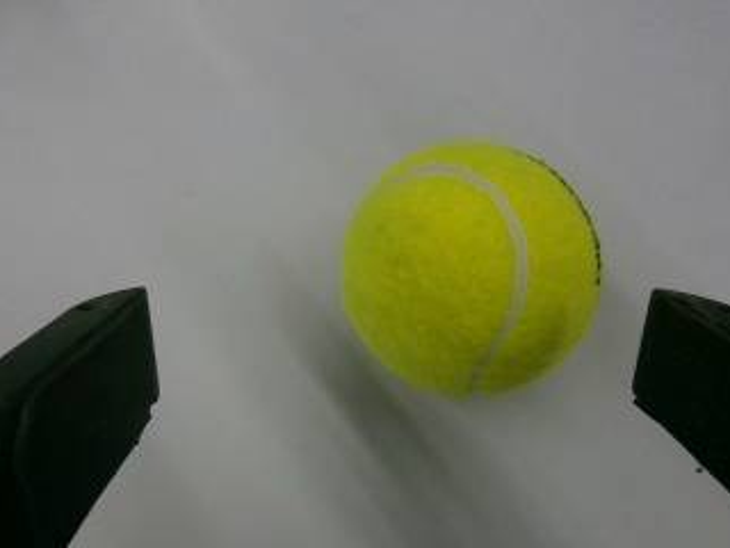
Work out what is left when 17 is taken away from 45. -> Taking 17 away from 45 leaves 28.
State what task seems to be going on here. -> The gripper seems to be getting ready to pick up a tennis ball.
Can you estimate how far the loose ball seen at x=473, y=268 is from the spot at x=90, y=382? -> 72 mm.
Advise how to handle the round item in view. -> Grip it gently around its middle so it doesn't roll.
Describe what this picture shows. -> A yellow-green tennis ball with a white seam sits on a plain pale surface between two dark gripper fingers.
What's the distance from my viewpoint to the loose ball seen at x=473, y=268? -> 103 mm.
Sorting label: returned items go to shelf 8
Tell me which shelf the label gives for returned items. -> The label says returned items go to shelf 8.
